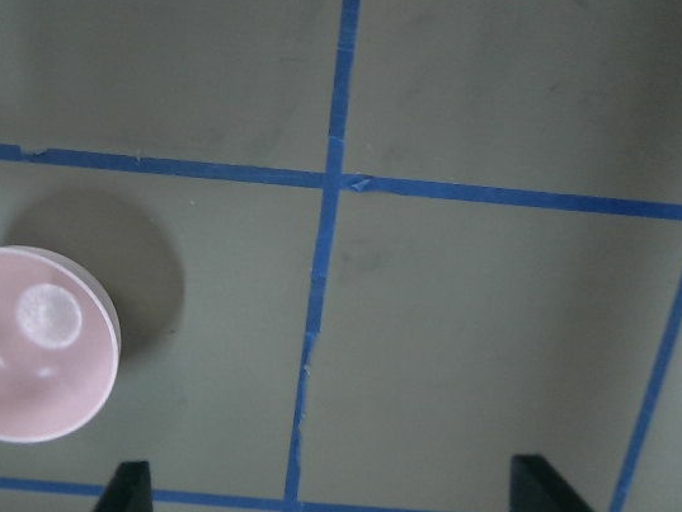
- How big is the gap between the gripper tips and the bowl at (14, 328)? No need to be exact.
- Roughly 12 inches.
